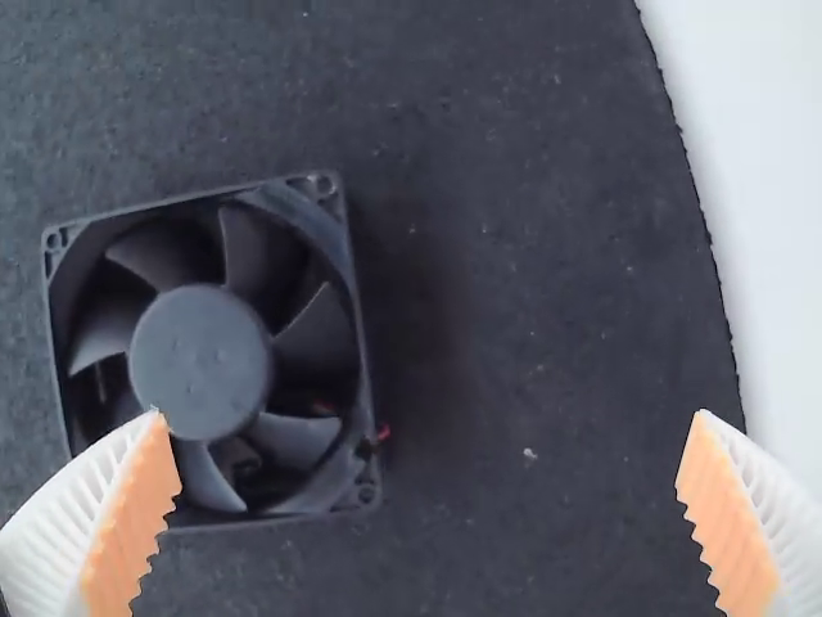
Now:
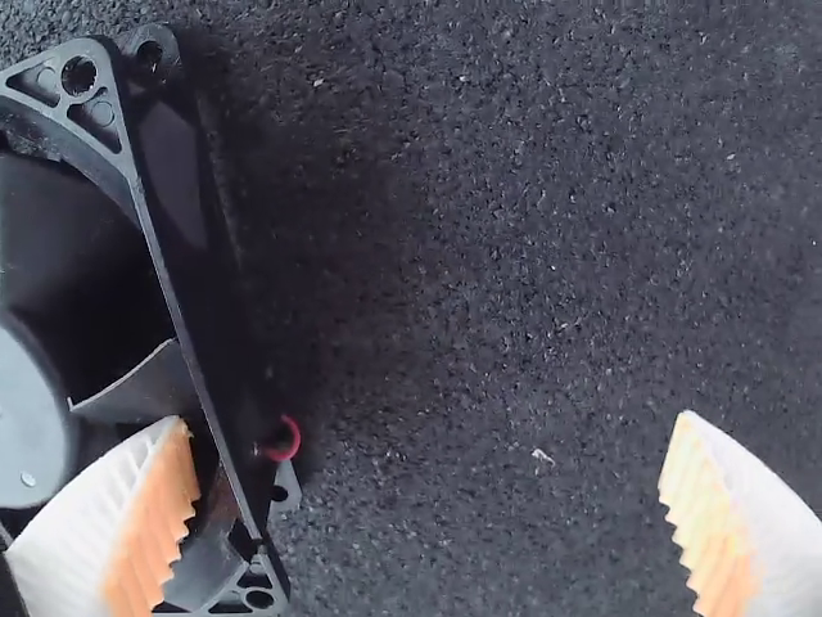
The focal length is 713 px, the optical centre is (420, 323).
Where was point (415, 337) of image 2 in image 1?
[456, 371]
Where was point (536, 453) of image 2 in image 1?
[526, 451]
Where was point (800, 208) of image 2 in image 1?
[678, 298]
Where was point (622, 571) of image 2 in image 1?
[588, 554]
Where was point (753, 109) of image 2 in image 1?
[641, 239]
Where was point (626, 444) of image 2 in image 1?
[581, 449]
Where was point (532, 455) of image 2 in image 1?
[523, 453]
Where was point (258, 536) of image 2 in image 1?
[376, 444]
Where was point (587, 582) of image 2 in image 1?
[565, 562]
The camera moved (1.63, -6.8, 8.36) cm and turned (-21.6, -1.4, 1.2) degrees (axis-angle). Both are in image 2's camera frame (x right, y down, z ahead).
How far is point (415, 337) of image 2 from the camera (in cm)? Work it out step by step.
Same point in image 1: (456, 371)
Lens distortion: small
Without the rotation = (456, 371) rotated by (21.6, 1.4, -1.2) degrees = (474, 94)
Shift in y = 94 - 337 = -243 px
Pixels from centre = 94 - 323 = -229 px
Depth = (focal length × move down - pixels from centre × move ahead) / shift = (713 × (-6.8) - (-229) × 8.36) / (-243) = (-4848.4 - (-1914.44)) / (-243) = -2933.96 / (-243) = 12.1 cm
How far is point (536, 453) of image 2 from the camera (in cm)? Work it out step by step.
Same point in image 1: (526, 451)
Lens distortion: small
Without the rotation = (526, 451) rotated by (21.6, 1.4, -1.2) degrees = (544, 176)
Shift in y = 176 - 453 = -277 px
Pixels from centre = 176 - 323 = -147 px
Depth = (focal length × move down - pixels from centre × move ahead) / shift = (713 × (-6.8) - (-147) × 8.36) / (-277) = (-4848.4 - (-1228.92)) / (-277) = -3619.48 / (-277) = 13.1 cm
